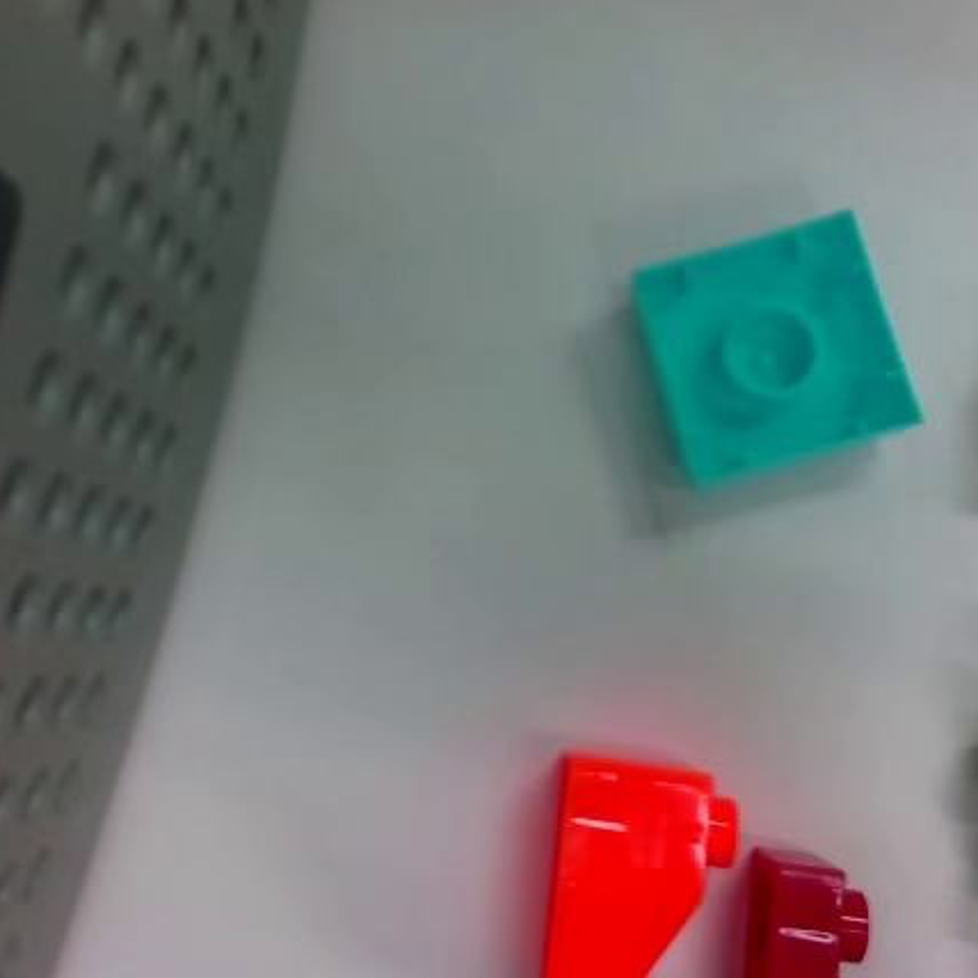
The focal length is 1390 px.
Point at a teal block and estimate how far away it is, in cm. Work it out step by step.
Location: (766, 332)
Endpoints: (657, 383), (888, 317)
Apparent size = sqrt((888 - 657)**2 + (383 - 317)**2) = 240 px
Real size ~ 3.2 cm
Depth = focal length * real size / apparent size = 1390 * 3.2 / 240 = 18.5 cm
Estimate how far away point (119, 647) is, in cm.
16.9
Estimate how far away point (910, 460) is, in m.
0.199
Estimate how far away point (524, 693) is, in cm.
19.8
